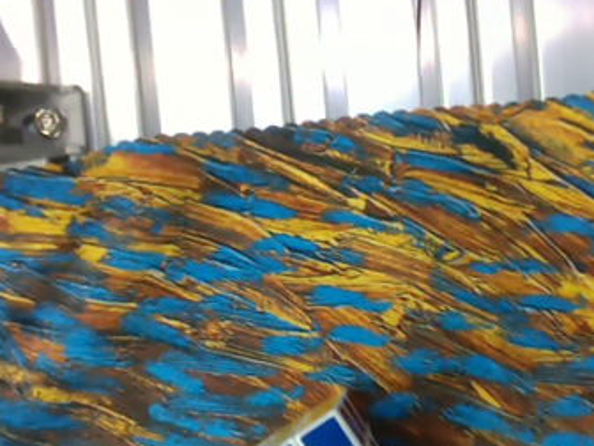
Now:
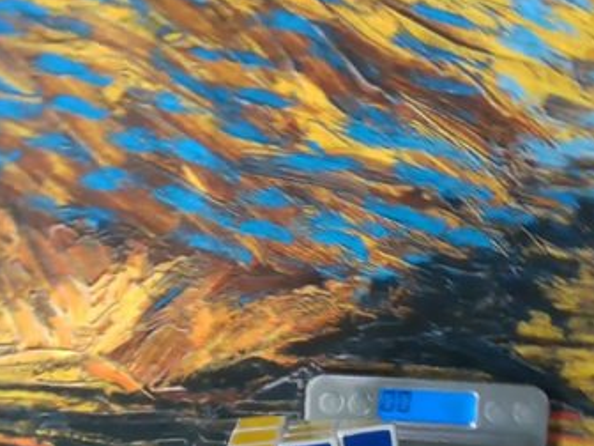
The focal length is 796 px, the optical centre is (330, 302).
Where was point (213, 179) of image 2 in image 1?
[506, 394]
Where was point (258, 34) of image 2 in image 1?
[535, 240]
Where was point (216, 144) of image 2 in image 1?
[505, 356]
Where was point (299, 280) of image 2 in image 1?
out of view
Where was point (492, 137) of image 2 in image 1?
out of view
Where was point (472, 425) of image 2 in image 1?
out of view
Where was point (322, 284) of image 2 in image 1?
out of view
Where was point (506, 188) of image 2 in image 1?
out of view
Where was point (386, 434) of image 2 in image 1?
out of view
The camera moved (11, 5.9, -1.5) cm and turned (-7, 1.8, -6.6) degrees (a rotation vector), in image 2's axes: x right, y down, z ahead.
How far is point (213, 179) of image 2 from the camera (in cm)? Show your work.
Match in image 1: (506, 394)
Lens distortion: small
Without the rotation = (506, 394) rotated by (7, -1.8, 6.6) degrees = (473, 314)
Disparity in x = 473 − 213 = 260 px
Pixels from centre = 473 − 330 = 143 px
Depth = (focal length × move right − pixels from centre × move ahead) ÷ disparity = (796 × 11 − 143 × (-1.5)) ÷ 260 = (8756 − (-214.5)) ÷ 260 = 8970.5 ÷ 260 = 34.5 cm
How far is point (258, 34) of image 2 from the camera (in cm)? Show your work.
Match in image 1: (535, 240)
Lens distortion: small
Without the rotation = (535, 240) rotated by (7, -1.8, 6.6) degrees = (523, 165)
Disparity in x = 523 − 258 = 265 px
Pixels from centre = 523 − 330 = 193 px
Depth = (focal length × move right − pixels from centre × move ahead) ÷ disparity = (796 × 11 − 193 × (-1.5)) ÷ 265 = (8756 − (-289.5)) ÷ 265 = 9045.5 ÷ 265 = 34.1 cm
